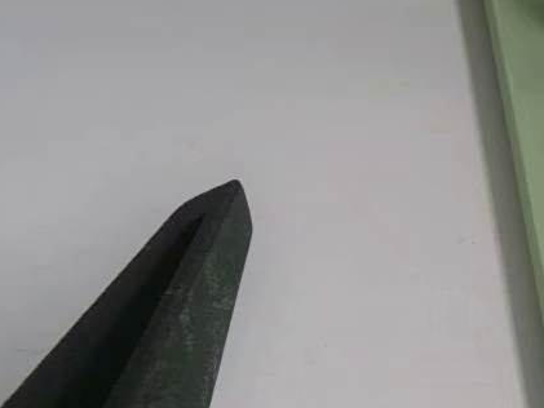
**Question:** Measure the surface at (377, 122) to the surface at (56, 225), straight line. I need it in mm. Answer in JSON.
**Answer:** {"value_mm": 108}

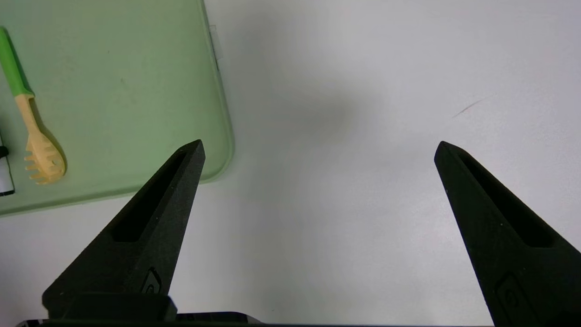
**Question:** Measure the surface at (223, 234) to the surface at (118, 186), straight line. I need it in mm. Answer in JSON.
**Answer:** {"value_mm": 128}

